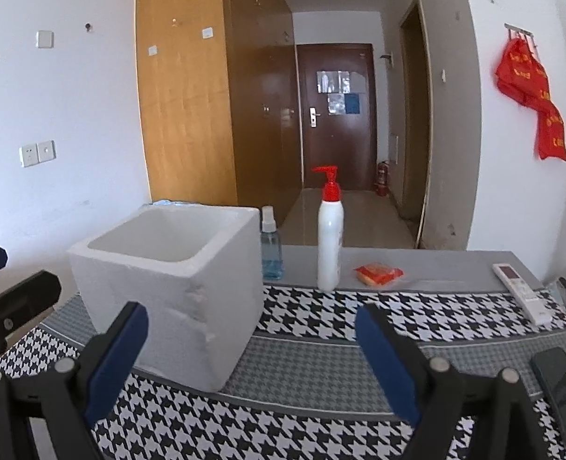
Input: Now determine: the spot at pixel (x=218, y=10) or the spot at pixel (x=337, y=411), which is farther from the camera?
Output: the spot at pixel (x=218, y=10)
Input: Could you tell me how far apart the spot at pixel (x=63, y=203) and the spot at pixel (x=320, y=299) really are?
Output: 1147 millimeters
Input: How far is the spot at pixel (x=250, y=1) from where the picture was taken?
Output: 1452 millimeters
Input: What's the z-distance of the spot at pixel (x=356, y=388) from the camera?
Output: 266 millimeters
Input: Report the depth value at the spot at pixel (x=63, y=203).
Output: 957 millimeters
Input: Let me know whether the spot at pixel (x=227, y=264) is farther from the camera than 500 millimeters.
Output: no
